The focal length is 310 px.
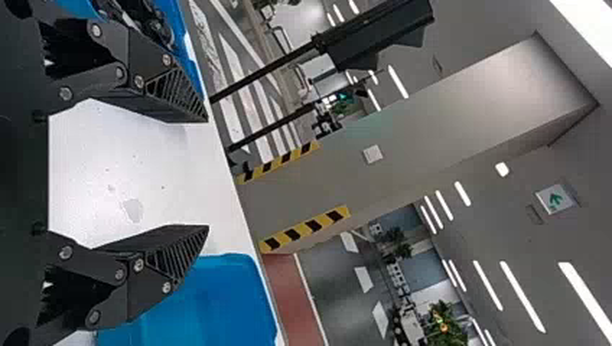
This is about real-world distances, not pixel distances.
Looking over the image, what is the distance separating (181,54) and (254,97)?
4370 millimetres

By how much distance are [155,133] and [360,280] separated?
677.9 cm

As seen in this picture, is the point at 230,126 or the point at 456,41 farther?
the point at 456,41

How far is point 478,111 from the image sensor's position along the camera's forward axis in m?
2.366

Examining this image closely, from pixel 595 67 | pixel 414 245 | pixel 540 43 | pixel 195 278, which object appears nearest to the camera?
pixel 195 278

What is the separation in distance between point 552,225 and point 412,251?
7.385 meters

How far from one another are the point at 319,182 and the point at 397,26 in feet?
4.149

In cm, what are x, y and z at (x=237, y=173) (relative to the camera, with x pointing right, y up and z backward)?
(-67.6, -1.9, -289.1)

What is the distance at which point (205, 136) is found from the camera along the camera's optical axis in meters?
0.703

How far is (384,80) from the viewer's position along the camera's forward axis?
7.457 m

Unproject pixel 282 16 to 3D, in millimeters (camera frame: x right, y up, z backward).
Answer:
(-753, 4081, -8194)

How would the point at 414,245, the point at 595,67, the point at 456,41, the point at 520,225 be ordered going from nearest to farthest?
the point at 595,67, the point at 456,41, the point at 520,225, the point at 414,245

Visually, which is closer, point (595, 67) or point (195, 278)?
point (195, 278)

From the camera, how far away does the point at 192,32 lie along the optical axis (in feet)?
11.331

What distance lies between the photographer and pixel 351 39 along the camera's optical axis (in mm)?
2060

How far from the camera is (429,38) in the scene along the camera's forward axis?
4.360 meters

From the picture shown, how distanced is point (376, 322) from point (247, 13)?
7658 mm

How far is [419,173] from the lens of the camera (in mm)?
2359

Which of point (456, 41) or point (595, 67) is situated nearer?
point (595, 67)

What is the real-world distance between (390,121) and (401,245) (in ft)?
29.257

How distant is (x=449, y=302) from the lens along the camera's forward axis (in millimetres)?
10026

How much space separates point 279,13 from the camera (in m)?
8.219

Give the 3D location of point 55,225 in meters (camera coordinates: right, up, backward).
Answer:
(-0.242, -0.051, -0.295)
